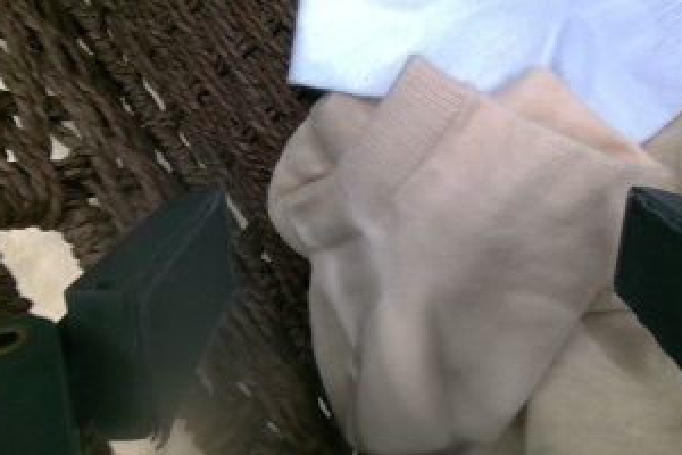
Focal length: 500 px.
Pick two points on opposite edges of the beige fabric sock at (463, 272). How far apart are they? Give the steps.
True span ≈ 9.8 cm
Edges: (286, 151), (563, 341)
Span in the image = √((563 − 286)² + (341 − 151)²) = 336 px
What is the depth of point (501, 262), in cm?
11.6
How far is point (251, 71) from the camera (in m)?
0.173
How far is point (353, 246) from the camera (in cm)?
13.6
